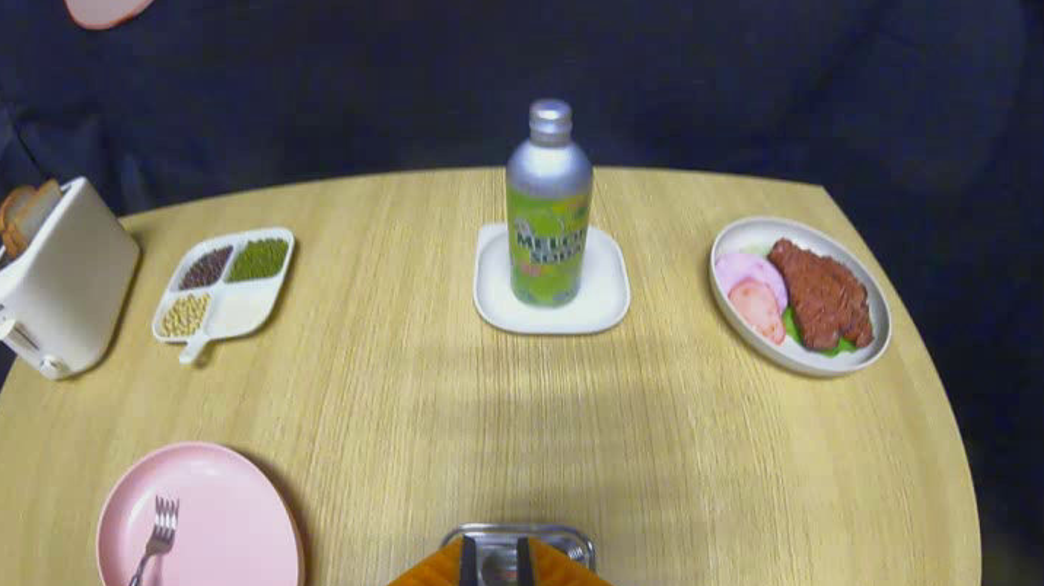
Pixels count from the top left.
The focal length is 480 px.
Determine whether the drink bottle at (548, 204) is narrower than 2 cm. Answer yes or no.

no

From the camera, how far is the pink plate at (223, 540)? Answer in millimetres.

295 mm

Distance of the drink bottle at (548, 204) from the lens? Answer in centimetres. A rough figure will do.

30 cm

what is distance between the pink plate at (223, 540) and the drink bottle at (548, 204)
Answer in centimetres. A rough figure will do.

36 cm

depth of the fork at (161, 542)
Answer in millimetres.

289 mm

